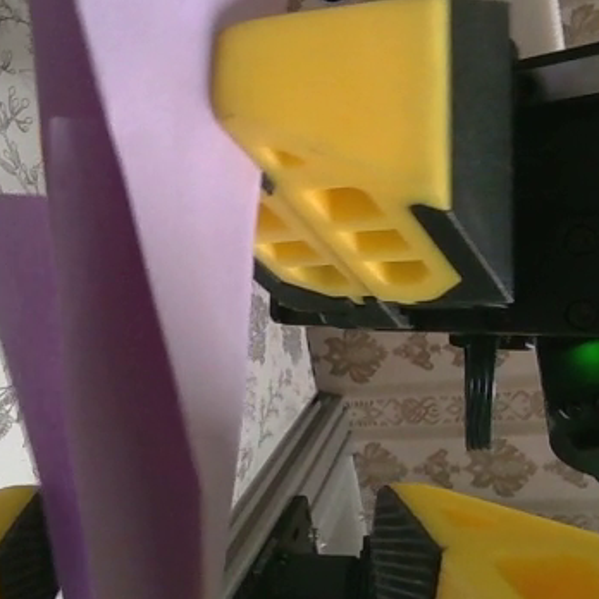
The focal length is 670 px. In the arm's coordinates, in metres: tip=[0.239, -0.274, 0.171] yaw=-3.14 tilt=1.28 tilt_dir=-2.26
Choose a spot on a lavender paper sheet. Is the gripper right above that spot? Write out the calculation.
Lavender paper sheet: at (148, 200)
Going straight down, the gripper lands: left of the image
Gap right in the image: about -0.029 m (measured parallel to the ground, though from here the point appears right of the landing spot)
Gap up in the image: about 0.034 m
Image right, in the arm's axes = (cos(yaw), sin(yaw)) = (cos(-3.14), sin(-3.14)) = (-1.000, -0.002)
Image up, in the arm's axes = (-sin(yaw), cos(yaw)) = (0.002, -1.000)
Move = gap right * image right + gap up * image up = -0.029 * (-1.000, -0.002) + 0.034 * (0.002, -1.000) = (0.029, -0.034) m
Goal = tip + move = (0.239, -0.274) + (0.029, -0.034) = (0.268, -0.308) m
Distance to move = sqrt(0.029^2 + (-0.034)^2) = 0.045 m
Lined up (within 0.02 m)? 0.045 >= 0.02, so no
